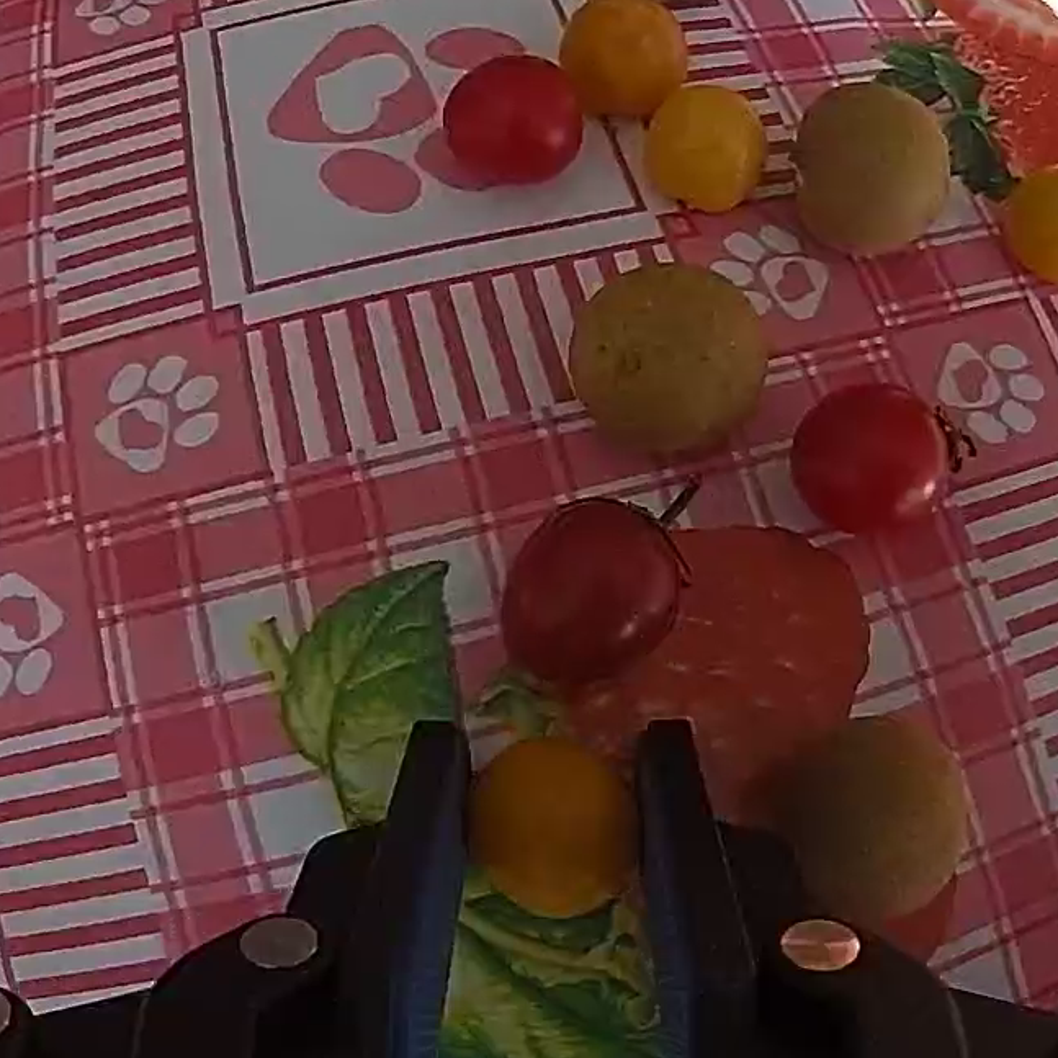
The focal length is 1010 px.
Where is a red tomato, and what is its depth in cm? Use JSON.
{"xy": [594, 587], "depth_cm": 12.2}
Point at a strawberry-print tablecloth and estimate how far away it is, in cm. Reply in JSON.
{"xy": [381, 290], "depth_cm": 15.1}
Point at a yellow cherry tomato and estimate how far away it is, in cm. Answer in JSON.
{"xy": [553, 816], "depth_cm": 11.2}
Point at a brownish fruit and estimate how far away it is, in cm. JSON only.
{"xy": [872, 816], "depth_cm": 11.3}
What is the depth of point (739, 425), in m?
0.15
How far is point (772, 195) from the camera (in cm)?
16.3
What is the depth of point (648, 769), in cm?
10.9
